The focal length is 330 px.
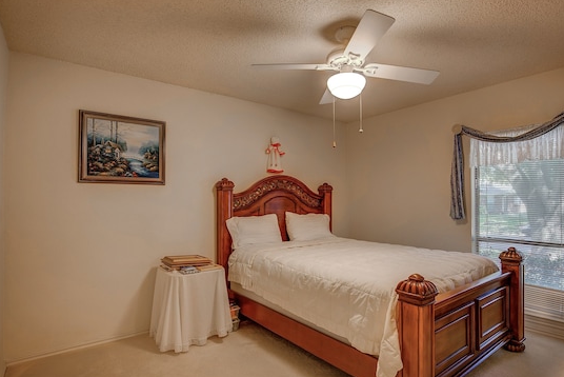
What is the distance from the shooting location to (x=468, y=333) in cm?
221

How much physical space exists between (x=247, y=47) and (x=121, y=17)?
2.90 feet

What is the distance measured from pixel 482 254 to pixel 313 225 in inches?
74.9

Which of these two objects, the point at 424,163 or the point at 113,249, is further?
the point at 424,163

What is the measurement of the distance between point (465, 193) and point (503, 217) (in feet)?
1.43

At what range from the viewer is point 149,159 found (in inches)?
128

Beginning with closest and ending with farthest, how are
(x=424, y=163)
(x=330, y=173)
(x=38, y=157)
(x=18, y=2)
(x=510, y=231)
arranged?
1. (x=18, y=2)
2. (x=38, y=157)
3. (x=510, y=231)
4. (x=424, y=163)
5. (x=330, y=173)

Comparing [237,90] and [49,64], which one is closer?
[49,64]

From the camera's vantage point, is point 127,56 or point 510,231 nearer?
point 127,56

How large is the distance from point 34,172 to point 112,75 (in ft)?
3.56

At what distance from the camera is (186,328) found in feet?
9.08

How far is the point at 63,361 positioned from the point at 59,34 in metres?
2.48

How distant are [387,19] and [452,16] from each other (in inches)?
28.6

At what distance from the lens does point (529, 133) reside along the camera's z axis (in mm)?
3052

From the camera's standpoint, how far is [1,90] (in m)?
2.41

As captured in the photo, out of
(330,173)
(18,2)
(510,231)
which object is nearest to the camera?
(18,2)

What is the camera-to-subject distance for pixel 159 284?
9.87 ft

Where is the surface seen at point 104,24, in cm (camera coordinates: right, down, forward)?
(-121, -112, 229)

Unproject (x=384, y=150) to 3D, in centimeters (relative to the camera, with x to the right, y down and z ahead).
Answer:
(141, -52, 447)

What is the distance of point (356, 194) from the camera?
4.87 metres

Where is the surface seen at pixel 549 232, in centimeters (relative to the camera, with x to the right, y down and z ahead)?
(254, 41, 304)

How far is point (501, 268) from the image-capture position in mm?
2779

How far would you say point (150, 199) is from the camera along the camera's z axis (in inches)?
128
